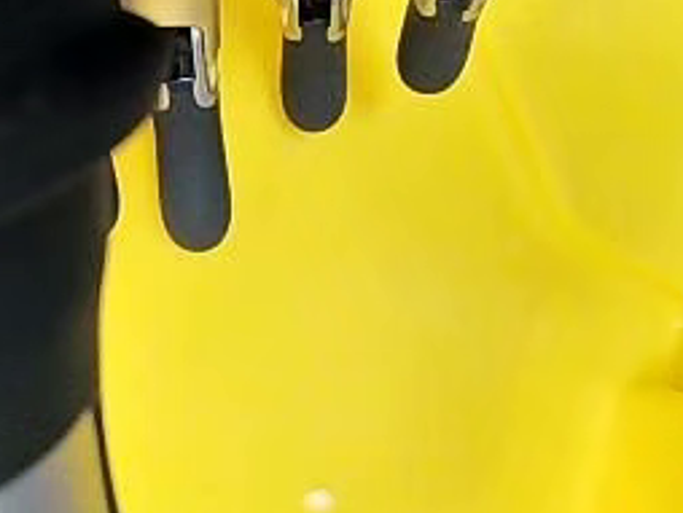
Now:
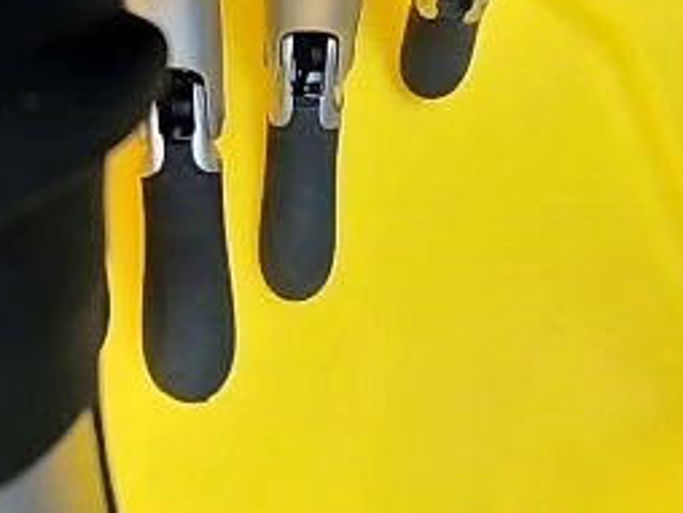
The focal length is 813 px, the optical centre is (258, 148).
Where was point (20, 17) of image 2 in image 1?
on the gripper
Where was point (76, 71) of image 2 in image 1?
on the gripper
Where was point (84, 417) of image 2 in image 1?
on the gripper
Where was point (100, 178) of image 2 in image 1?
on the gripper
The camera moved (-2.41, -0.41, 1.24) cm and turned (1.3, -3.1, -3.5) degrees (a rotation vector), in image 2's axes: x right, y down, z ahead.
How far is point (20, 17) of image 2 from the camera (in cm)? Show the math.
In image 1: it moves with the camera, so can't triangulate
Estimated depth ≈ 5.0 cm
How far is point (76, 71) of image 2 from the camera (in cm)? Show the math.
In image 1: it moves with the camera, so can't triangulate
Estimated depth ≈ 5.4 cm
